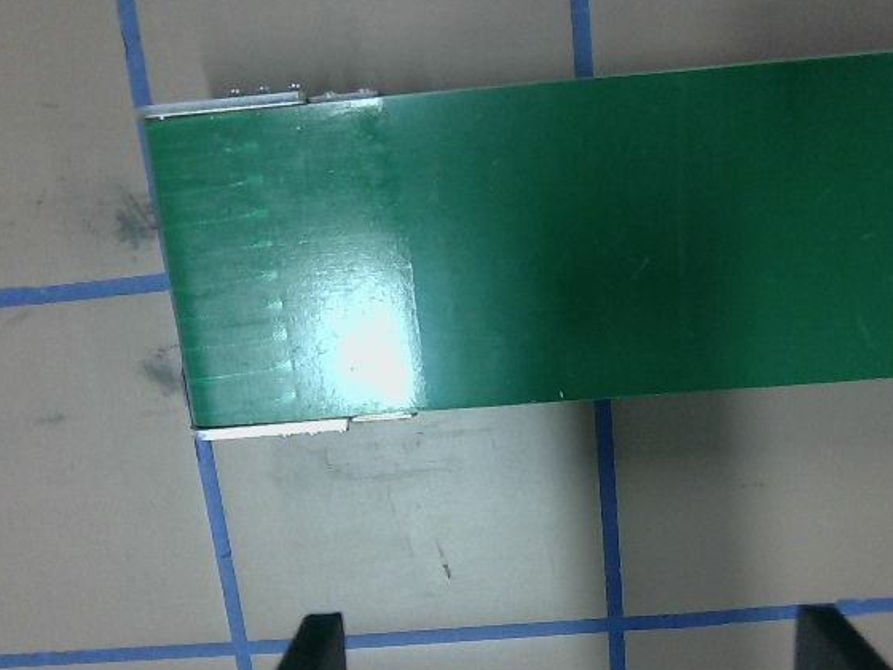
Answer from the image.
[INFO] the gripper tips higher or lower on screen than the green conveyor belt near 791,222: lower
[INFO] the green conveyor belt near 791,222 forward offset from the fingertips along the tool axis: 0.20 m
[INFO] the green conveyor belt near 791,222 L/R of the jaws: right
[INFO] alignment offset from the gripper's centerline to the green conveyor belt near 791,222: right 0.12 m, then up 0.10 m
